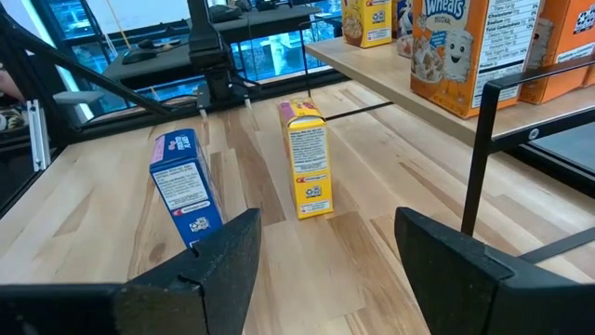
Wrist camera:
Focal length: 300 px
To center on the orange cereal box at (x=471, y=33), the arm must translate right.
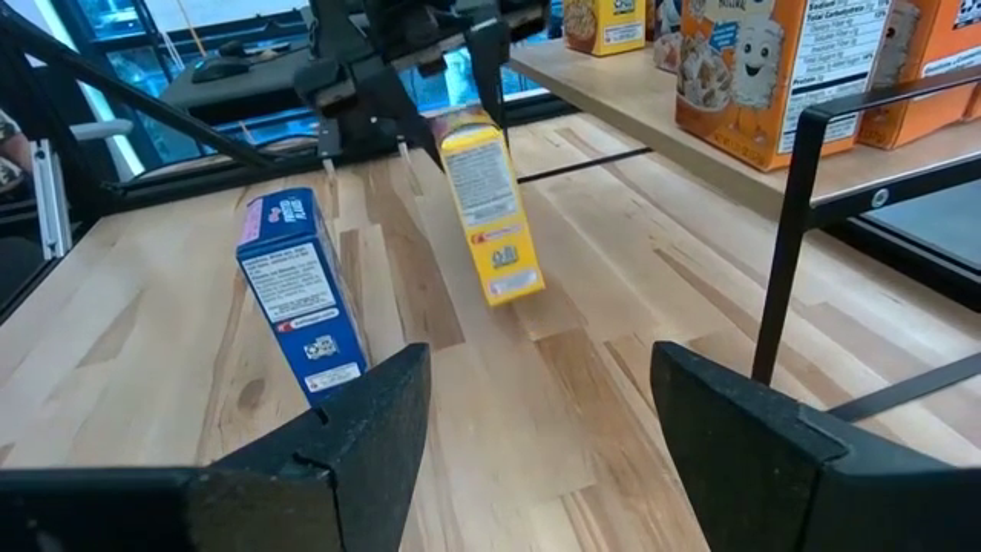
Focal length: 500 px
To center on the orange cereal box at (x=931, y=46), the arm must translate right.
